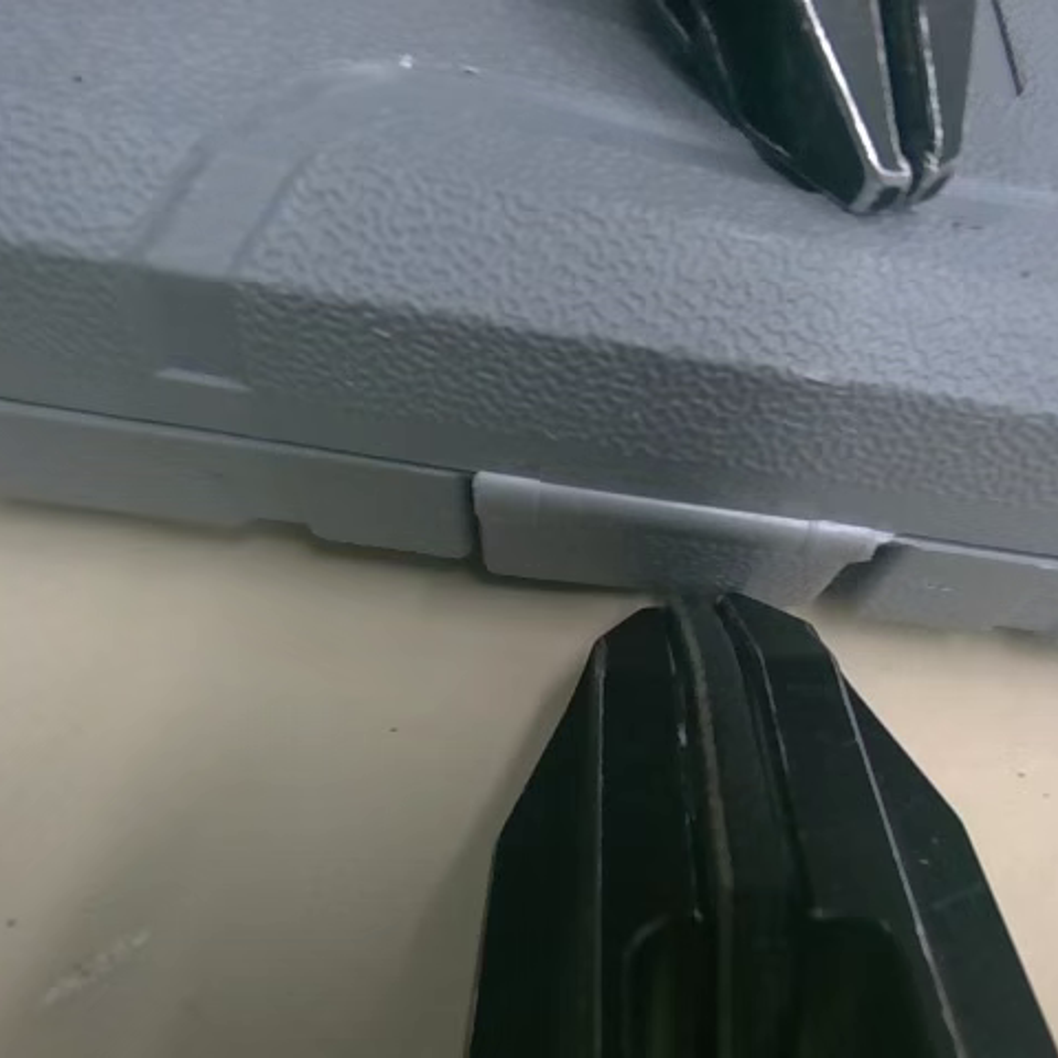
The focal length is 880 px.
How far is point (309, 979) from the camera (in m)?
0.081
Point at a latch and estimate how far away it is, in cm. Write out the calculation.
Pixel: (671, 532)
Endpoints: (478, 522), (835, 573)
Apparent span = sqrt((835 - 478)**2 + (573 - 522)**2) = 361 px
Real span ~ 3.5 cm
Distance from the camera = focal length * real span / apparent span = 880 * 3.5 / 361 = 8.5 cm
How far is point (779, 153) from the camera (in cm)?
7.5
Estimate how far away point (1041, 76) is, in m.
0.095
